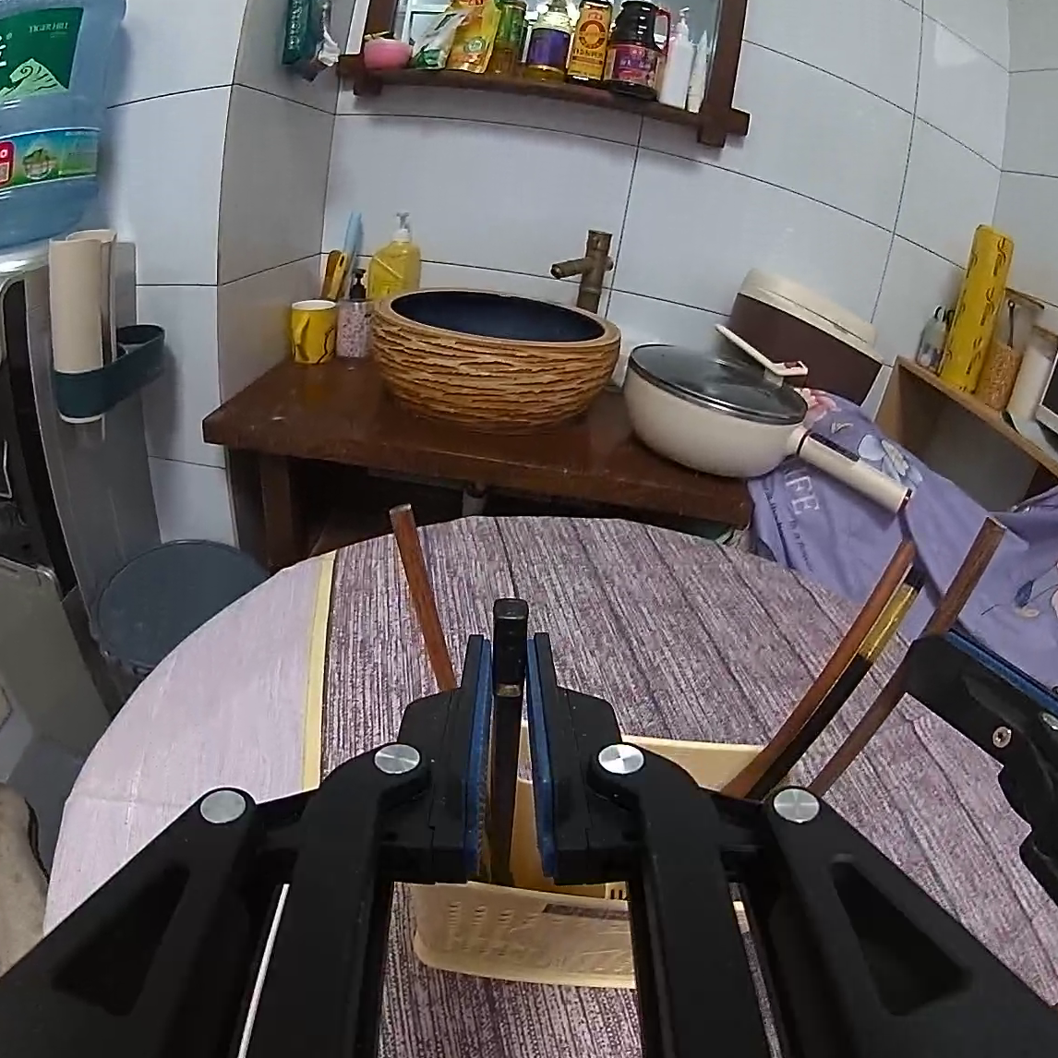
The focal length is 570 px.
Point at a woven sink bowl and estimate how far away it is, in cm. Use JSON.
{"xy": [478, 359], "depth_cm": 70.1}
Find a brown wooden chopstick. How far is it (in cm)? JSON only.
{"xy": [991, 530], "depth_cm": 10.9}
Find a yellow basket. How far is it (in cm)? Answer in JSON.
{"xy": [535, 931], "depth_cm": 16.4}
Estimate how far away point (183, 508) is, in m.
0.885
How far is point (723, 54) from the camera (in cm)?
76.1
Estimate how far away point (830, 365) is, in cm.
85.1
